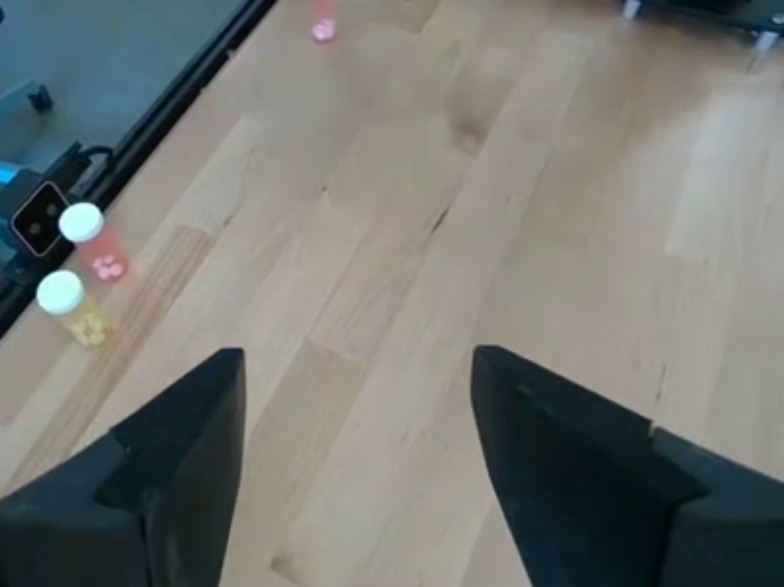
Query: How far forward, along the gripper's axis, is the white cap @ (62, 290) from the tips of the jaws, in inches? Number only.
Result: 10.2
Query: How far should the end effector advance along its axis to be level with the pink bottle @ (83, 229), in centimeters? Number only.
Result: 29.6
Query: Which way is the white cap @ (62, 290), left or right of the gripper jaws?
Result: left
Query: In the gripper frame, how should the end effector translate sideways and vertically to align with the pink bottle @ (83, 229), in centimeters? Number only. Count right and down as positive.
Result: (-15.7, 6.6)
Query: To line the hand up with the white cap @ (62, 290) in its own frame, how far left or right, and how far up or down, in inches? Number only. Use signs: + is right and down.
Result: (-6.3, 3.7)
